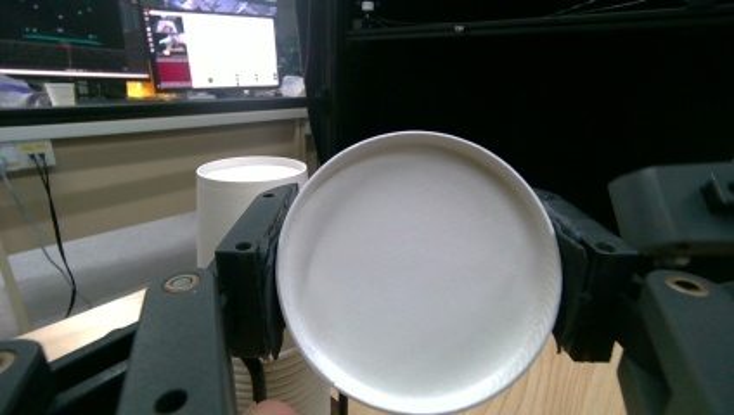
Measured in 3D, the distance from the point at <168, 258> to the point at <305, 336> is 206.3 centimeters.
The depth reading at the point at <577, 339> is 8.1 centimeters.
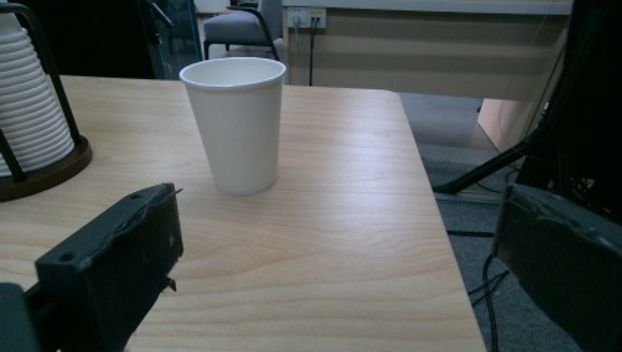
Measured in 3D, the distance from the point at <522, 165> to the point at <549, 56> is 51.3 centimeters.
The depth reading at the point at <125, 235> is 6.5 centimeters.
